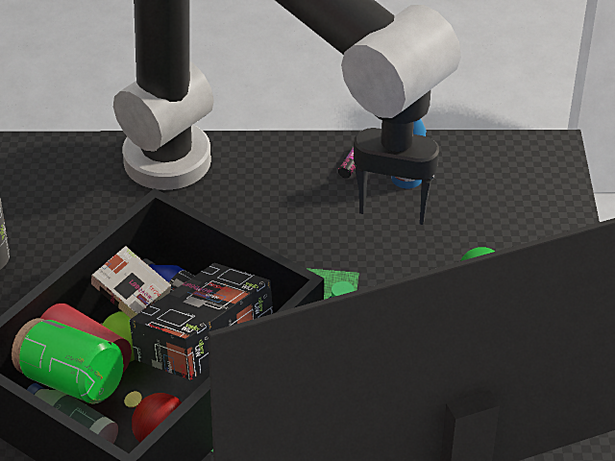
What's the distance to the point at x=446, y=106 from the camera position?
Options: 3.75 m | 0.86 m | 1.79 m | 0.41 m
3.75 m
Using depth, how far is the box at x=194, y=314 from the jar at x=67, y=359?
Options: 0.17 m | 0.11 m | 0.07 m | 0.05 m
0.17 m
Estimate depth: the jar at x=67, y=359.
Options: 2.10 m | 3.56 m
2.10 m
